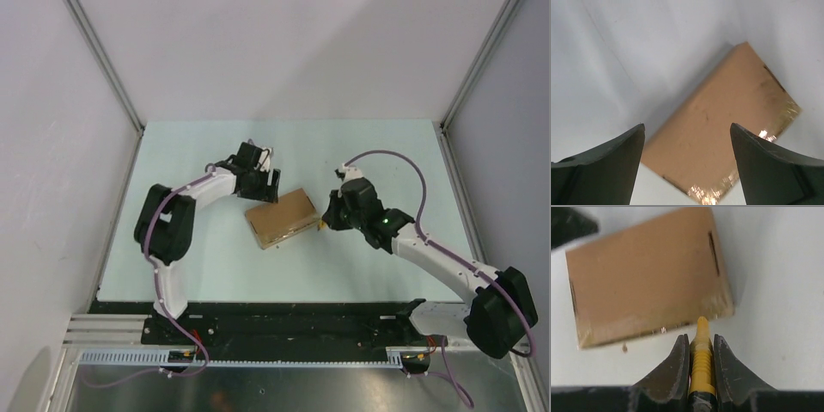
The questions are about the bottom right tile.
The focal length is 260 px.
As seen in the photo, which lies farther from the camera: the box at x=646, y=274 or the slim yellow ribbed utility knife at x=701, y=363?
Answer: the box
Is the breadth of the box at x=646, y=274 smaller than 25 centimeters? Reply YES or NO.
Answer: YES
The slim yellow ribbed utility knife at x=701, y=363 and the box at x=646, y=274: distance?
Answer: 22.0 centimeters
